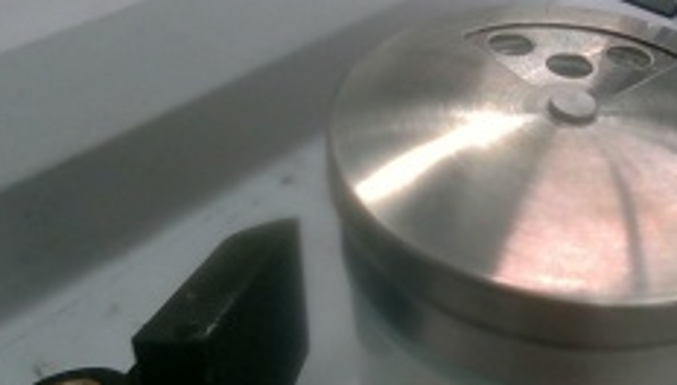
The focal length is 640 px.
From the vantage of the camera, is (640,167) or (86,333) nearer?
(640,167)

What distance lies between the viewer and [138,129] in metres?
0.237

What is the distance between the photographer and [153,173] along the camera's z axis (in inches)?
8.60

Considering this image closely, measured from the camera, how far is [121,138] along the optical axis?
0.767 feet

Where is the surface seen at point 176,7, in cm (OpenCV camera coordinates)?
(-7.0, -8.1, 30.2)

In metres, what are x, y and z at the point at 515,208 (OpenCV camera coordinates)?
(0.015, 0.001, 0.052)

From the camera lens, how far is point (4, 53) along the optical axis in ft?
0.919

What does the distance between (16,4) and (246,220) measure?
182 mm

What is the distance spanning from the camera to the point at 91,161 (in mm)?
225

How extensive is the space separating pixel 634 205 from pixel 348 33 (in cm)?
23.9

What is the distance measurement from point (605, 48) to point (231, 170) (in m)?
0.163

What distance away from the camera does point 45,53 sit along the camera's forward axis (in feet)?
0.911

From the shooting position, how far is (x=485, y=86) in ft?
0.213

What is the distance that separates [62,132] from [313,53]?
0.318 feet

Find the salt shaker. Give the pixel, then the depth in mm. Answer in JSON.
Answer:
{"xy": [570, 275], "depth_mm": 46}

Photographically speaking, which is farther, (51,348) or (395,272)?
(51,348)

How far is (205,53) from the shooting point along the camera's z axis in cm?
27.2

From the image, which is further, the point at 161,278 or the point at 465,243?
the point at 161,278
